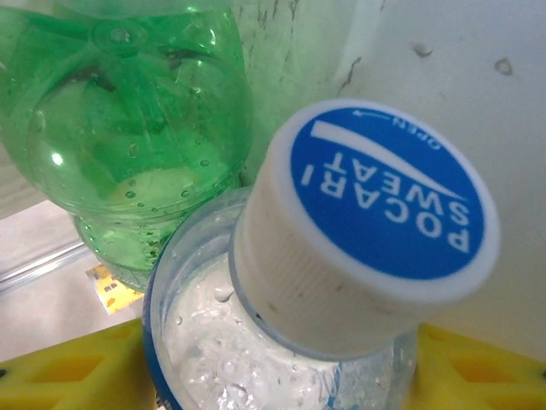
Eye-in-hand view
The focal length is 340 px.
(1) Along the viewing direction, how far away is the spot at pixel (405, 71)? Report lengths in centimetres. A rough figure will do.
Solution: Approximately 7 cm
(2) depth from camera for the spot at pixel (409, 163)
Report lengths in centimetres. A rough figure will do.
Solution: Approximately 6 cm
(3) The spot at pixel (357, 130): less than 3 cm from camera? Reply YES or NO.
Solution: NO
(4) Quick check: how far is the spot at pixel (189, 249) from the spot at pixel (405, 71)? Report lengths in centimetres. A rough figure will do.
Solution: Approximately 6 cm
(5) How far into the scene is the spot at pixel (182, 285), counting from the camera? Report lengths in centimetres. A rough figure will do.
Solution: Approximately 8 cm
